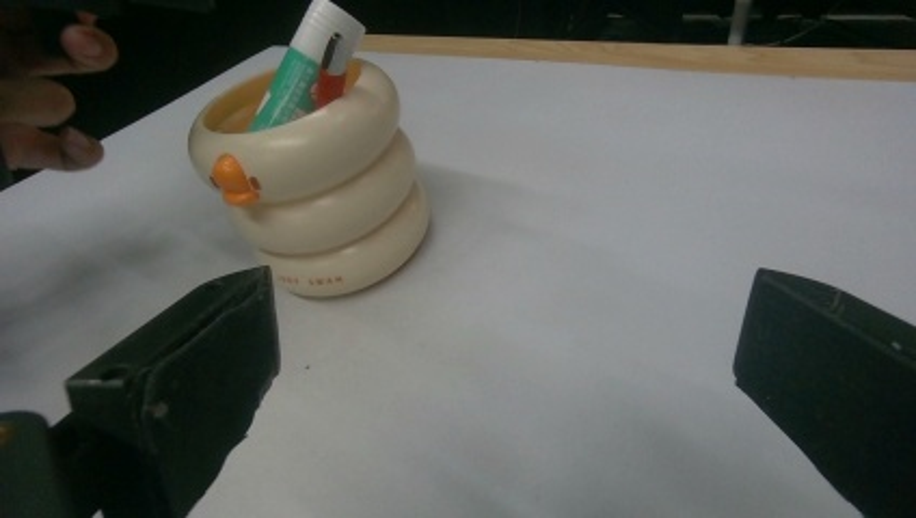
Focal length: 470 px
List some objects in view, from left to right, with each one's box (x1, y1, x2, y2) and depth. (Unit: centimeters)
1. cream duck pen holder: [188, 60, 430, 298]; 21.2 cm
2. green white glue stick: [248, 0, 365, 132]; 19.9 cm
3. red pen: [315, 32, 348, 110]; 19.7 cm

